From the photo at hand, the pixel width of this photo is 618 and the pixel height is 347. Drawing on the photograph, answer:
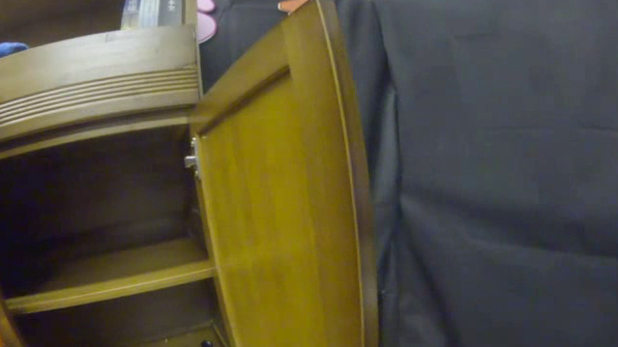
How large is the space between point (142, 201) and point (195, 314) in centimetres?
34.5

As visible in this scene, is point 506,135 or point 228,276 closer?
point 228,276

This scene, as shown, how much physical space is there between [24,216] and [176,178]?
0.379 m

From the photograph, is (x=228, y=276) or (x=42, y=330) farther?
(x=42, y=330)

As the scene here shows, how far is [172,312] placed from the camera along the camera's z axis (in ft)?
2.061

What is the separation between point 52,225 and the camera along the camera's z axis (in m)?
0.494

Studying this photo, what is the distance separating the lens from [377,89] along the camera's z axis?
1034 mm

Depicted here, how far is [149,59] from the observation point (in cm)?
33.1

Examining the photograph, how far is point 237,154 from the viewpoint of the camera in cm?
23.4

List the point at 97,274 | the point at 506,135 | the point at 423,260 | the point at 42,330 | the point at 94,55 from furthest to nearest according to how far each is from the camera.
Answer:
the point at 423,260, the point at 506,135, the point at 42,330, the point at 97,274, the point at 94,55

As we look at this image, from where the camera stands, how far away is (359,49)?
1.038m

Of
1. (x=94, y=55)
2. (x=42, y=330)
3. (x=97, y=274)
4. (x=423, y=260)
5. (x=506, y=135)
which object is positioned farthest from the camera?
(x=423, y=260)

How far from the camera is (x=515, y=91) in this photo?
0.676 metres

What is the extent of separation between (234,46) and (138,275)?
77.0 centimetres

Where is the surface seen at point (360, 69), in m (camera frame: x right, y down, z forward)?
(0.178, -0.420, 1.024)

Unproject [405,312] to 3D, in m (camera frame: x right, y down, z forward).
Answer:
(0.393, 0.600, 1.061)

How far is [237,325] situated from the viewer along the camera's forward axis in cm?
30.6

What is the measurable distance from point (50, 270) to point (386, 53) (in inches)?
47.19

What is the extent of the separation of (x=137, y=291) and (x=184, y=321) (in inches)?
17.40

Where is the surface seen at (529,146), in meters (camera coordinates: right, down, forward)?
(0.565, -0.114, 0.657)

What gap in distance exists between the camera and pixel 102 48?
0.299m

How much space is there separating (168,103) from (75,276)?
0.311 metres

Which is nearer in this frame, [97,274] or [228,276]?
[228,276]
